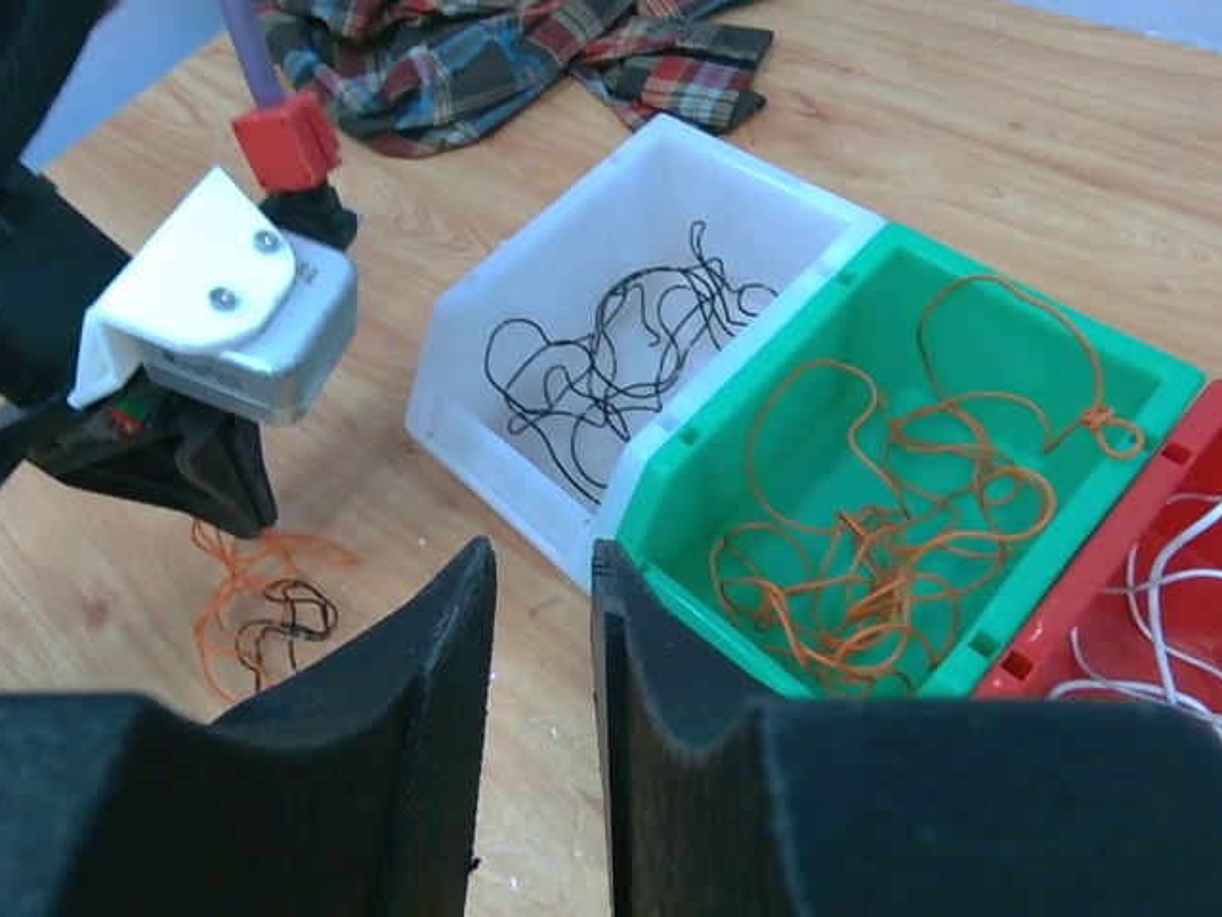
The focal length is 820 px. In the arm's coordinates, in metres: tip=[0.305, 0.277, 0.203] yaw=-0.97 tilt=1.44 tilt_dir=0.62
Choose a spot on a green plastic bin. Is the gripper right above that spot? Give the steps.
Green plastic bin: pixel (1005, 348)
Going straight down, the gripper lands at: (648, 778)
Error right in the image ≈ 0.147 m
Error up in the image ≈ 0.135 m
Image right, in the arm's axes = (cos(yaw), sin(yaw)) = (cos(-0.97), sin(-0.97)) = (0.565, -0.825)
Image up, in the arm's axes = (-sin(yaw), cos(yaw)) = (0.825, 0.565)
Move = error right * image right + error up * image up = 0.147 * (0.565, -0.825) + 0.135 * (0.825, 0.565) = (0.194, -0.045) m
New position = tip + move = (0.305, 0.277) + (0.194, -0.045) = (0.499, 0.232) m
Length of the move = sqrt(0.194^2 + (-0.045)^2) = 0.199 m
Lined up (within 0.02 m)? 0.199 >= 0.02, so no
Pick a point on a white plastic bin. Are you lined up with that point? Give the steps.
White plastic bin: pixel (785, 234)
Going straight down, the gripper lands at: (648, 778)
Error right in the image ≈ 0.075 m
Error up in the image ≈ 0.205 m
Image right, in the arm's axes = (cos(yaw), sin(yaw)) = (cos(-0.97), sin(-0.97)) = (0.565, -0.825)
Image up, in the arm's axes = (-sin(yaw), cos(yaw)) = (0.825, 0.565)
Move = error right * image right + error up * image up = 0.075 * (0.565, -0.825) + 0.205 * (0.825, 0.565) = (0.211, 0.054) m
New position = tip + move = (0.305, 0.277) + (0.211, 0.054) = (0.516, 0.331) m
Length of the move = sqrt(0.211^2 + 0.054^2) = 0.218 m
Lined up (within 0.02 m)? 0.218 >= 0.02, so no
